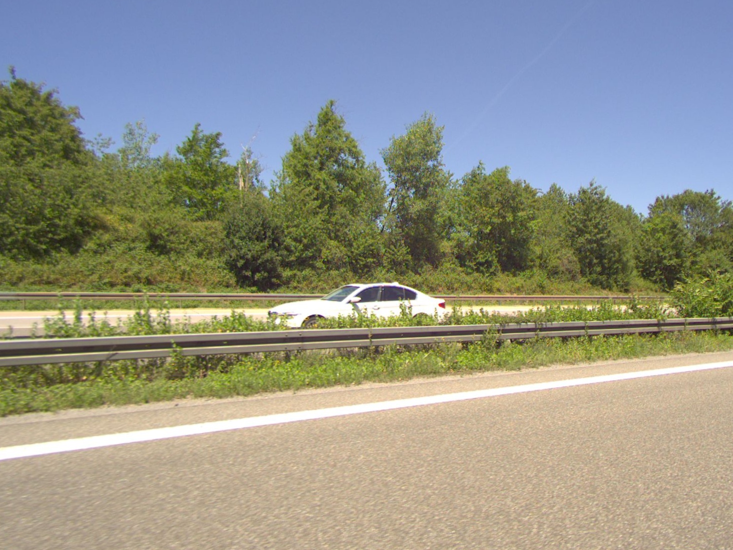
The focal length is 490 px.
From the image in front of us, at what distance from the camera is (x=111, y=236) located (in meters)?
28.8

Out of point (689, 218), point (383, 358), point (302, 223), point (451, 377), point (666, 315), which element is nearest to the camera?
point (451, 377)

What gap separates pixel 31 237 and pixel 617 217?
52.2 meters

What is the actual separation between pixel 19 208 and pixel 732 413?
30722 mm

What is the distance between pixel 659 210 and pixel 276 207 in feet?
136

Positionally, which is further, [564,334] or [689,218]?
[689,218]

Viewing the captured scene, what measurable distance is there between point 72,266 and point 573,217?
3982 cm

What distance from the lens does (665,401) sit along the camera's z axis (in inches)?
228

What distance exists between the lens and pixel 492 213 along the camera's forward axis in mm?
38160

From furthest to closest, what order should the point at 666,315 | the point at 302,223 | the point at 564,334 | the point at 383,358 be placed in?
the point at 302,223, the point at 666,315, the point at 564,334, the point at 383,358

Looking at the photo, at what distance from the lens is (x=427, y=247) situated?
38089mm

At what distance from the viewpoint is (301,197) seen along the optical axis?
32.9m

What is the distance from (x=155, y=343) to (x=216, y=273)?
75.4 ft

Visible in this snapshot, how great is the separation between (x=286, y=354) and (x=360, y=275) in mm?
25365

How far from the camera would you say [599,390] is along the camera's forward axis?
6.51 meters

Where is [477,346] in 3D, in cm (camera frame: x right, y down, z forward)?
(207, 129, 903)

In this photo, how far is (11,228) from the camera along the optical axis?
2542 centimetres

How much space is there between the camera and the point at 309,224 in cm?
3172

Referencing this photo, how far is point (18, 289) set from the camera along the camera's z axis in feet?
70.9

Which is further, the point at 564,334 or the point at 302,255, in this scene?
the point at 302,255

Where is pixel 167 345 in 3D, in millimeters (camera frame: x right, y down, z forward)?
(-2719, 936, 7020)

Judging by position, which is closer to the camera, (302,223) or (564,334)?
(564,334)

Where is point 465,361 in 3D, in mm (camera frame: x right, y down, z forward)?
(1684, 1418, 8219)
